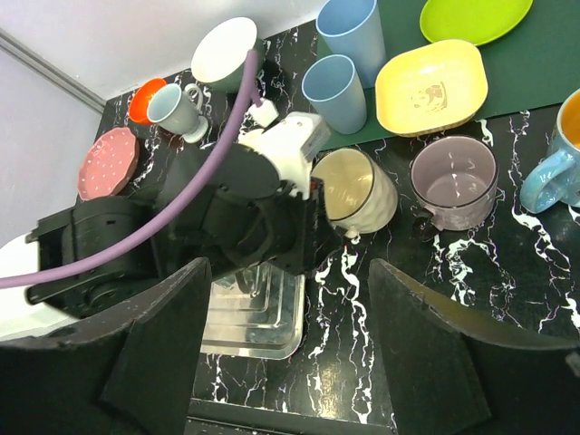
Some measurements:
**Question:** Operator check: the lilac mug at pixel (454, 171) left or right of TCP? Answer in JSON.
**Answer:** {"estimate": "right"}

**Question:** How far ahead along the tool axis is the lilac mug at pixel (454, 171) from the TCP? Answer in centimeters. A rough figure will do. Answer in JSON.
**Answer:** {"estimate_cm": 26}

